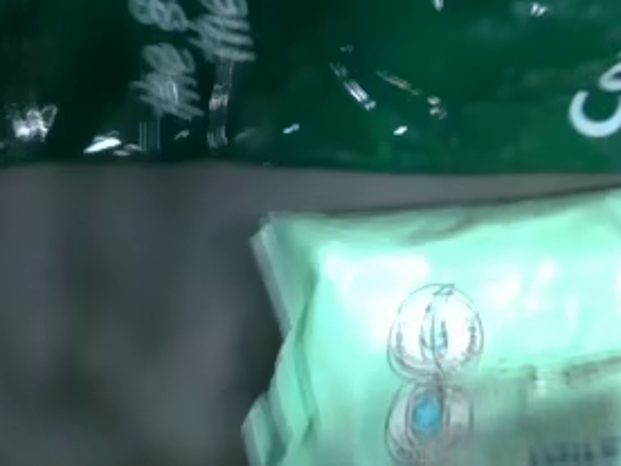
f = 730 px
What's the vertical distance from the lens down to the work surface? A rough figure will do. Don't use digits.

Eleven centimetres.

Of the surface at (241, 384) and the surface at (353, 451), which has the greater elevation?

The surface at (353, 451).

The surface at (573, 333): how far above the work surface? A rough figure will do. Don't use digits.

Two centimetres.

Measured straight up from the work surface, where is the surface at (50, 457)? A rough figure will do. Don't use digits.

Zero centimetres.

